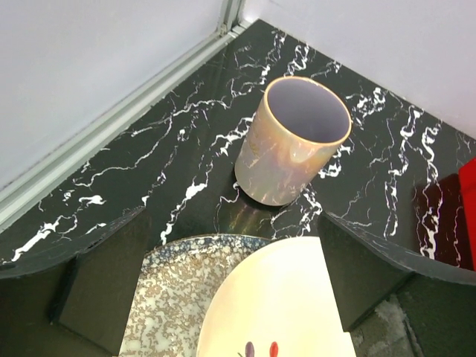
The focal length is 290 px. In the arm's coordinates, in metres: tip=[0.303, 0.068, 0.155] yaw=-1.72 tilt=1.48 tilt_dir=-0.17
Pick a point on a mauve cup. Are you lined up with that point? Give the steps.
Mauve cup: at (301, 124)
Spot straight below the gripper: (198, 287)
Offset right in the picture: about 0.089 m
Offset up in the picture: about 0.162 m
Picture right, in the arm's axes = (cos(yaw), sin(yaw)) = (cos(-1.72), sin(-1.72)) = (-0.149, -0.989)
Picture up, in the arm's axes = (-sin(yaw), cos(yaw)) = (0.989, -0.149)
Move = offset right * picture right + offset up * picture up = 0.089 * (-0.149, -0.989) + 0.162 * (0.989, -0.149) = (0.147, -0.112) m
New position = tip + move = (0.303, 0.068) + (0.147, -0.112) = (0.450, -0.044) m
Length of the move = sqrt(0.147^2 + (-0.112)^2) = 0.185 m
Lined up (within 0.02 m)? 0.185 >= 0.02, so no
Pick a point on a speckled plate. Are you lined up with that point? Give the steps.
Speckled plate: at (182, 274)
Spot straight below the gripper: (198, 287)
Offset right in the picture: about -0.015 m
Offset up in the picture: about 0.009 m
Picture right, in the arm's axes = (cos(yaw), sin(yaw)) = (cos(-1.72), sin(-1.72)) = (-0.149, -0.989)
Picture up, in the arm's axes = (-sin(yaw), cos(yaw)) = (0.989, -0.149)
Move = offset right * picture right + offset up * picture up = -0.015 * (-0.149, -0.989) + 0.009 * (0.989, -0.149) = (0.011, 0.013) m
New position = tip + move = (0.303, 0.068) + (0.011, 0.013) = (0.314, 0.081) m
Length of the move = sqrt(0.011^2 + 0.013^2) = 0.017 m
Lined up (within 0.02 m)? 0.017 < 0.02, so yes
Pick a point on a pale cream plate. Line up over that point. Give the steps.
Pale cream plate: at (275, 297)
Spot straight below the gripper: (198, 287)
Offset right in the picture: about 0.068 m
Offset up in the picture: about -0.007 m
Picture right, in the arm's axes = (cos(yaw), sin(yaw)) = (cos(-1.72), sin(-1.72)) = (-0.149, -0.989)
Picture up, in the arm's axes = (-sin(yaw), cos(yaw)) = (0.989, -0.149)
Move = offset right * picture right + offset up * picture up = 0.068 * (-0.149, -0.989) + (-0.007) * (0.989, -0.149) = (-0.017, -0.066) m
New position = tip + move = (0.303, 0.068) + (-0.017, -0.066) = (0.286, 0.002) m
Length of the move = sqrt((-0.017)^2 + (-0.066)^2) = 0.068 m
Lined up already (within 0.02 m)? 0.068 >= 0.02, so no
